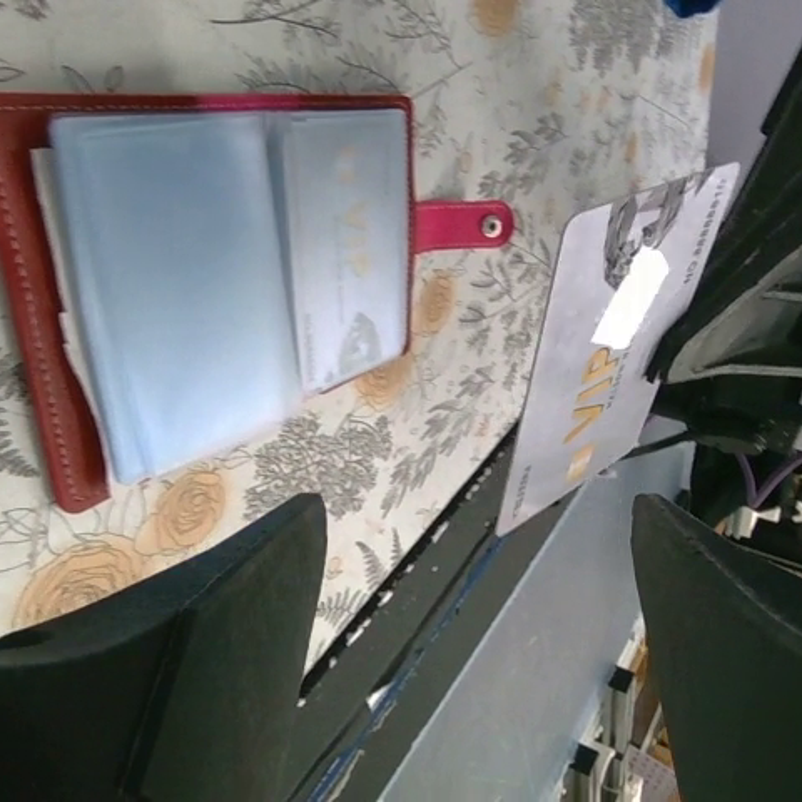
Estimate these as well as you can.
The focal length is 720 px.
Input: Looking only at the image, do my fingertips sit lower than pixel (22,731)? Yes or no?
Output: No.
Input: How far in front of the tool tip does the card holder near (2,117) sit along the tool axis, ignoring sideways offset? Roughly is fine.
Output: I'd say 0.07 m.
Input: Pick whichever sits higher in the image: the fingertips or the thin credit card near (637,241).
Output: In the image, the thin credit card near (637,241) appears higher than the fingertips.
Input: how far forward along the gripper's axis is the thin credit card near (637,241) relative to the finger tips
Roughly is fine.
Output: About 0.03 m.
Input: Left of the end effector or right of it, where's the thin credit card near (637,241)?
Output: Right, that's it.
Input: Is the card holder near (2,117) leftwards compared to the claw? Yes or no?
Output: yes
